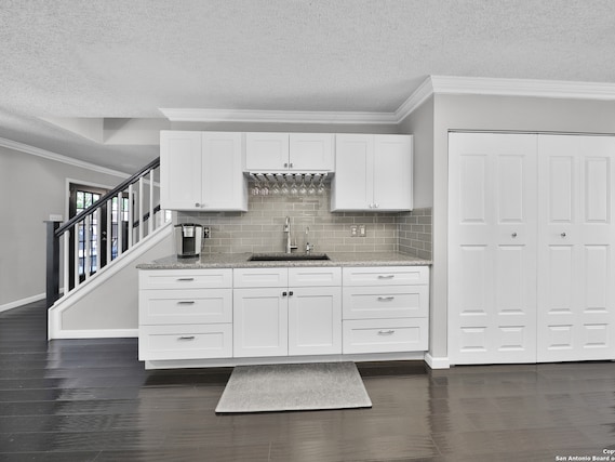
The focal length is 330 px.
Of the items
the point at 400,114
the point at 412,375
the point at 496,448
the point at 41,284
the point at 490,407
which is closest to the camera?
the point at 496,448

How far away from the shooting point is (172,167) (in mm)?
3114

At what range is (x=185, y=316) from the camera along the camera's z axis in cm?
274

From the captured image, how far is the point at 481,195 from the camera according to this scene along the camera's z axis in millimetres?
2841

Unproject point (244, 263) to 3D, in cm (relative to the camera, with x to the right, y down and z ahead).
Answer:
(-53, 28, 278)

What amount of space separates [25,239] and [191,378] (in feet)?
13.7

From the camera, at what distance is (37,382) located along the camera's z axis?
2.54 metres

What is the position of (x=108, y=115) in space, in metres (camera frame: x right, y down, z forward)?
(-2.14, -1.24, 3.49)

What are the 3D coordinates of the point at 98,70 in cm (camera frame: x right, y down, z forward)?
(-163, -125, 253)

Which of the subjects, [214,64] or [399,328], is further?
[399,328]

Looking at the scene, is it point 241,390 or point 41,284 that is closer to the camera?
point 241,390

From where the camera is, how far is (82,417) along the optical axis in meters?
2.10

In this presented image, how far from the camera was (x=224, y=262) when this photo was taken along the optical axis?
9.25ft

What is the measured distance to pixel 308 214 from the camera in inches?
143

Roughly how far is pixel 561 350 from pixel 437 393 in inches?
54.5

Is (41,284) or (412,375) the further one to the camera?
(41,284)

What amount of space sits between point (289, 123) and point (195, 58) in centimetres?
133

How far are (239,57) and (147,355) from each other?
96.7 inches

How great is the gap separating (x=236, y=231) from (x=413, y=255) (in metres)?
1.87

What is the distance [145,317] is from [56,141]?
3.52 meters

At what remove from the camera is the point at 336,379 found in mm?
2586

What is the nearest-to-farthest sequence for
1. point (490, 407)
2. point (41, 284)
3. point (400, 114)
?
point (490, 407), point (400, 114), point (41, 284)

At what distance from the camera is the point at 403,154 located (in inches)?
126
